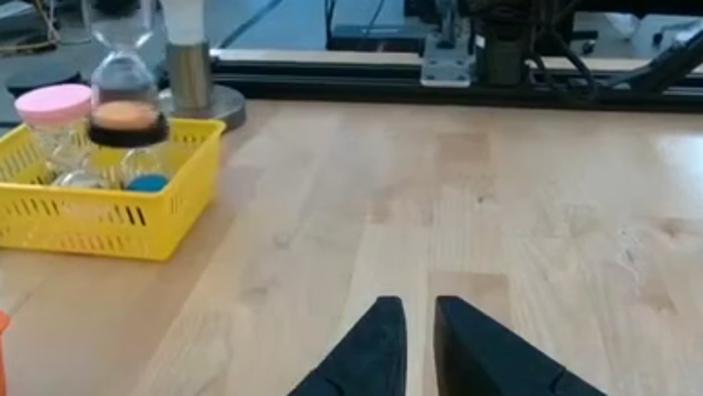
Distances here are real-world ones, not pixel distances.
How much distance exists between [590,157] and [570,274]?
17.4 cm

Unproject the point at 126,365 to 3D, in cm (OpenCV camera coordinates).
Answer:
(-11.5, 8.6, 30.2)

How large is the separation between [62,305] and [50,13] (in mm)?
4031

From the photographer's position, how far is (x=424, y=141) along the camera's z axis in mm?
532

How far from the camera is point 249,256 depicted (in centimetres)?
38.5

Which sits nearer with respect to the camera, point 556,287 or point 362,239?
point 556,287

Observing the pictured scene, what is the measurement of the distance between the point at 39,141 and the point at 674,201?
0.444 m

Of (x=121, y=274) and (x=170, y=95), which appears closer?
(x=121, y=274)

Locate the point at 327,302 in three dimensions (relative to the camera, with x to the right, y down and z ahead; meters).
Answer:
(-0.014, 0.061, 0.344)

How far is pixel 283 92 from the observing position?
63.2 centimetres

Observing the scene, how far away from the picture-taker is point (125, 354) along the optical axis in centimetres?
31.0

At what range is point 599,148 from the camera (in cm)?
51.3

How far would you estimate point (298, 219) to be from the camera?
42.2cm

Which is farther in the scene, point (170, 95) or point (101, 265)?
point (170, 95)

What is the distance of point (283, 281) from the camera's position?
36.0 centimetres

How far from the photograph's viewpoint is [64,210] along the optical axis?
366 mm

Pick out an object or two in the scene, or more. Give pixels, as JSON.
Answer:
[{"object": "pink-capped clear roll", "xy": [55, 112]}]

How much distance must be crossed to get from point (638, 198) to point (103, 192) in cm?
37.2
